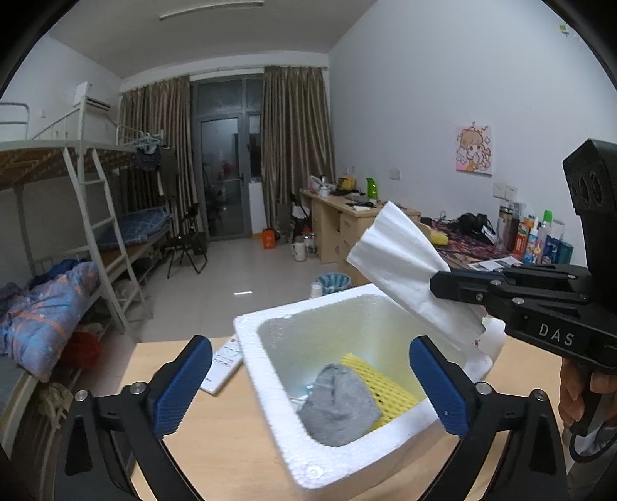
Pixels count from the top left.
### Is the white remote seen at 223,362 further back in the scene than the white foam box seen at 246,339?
yes

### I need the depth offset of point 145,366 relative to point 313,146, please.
roughly -285.0 centimeters

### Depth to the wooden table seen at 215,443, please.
roughly 22.2 centimeters

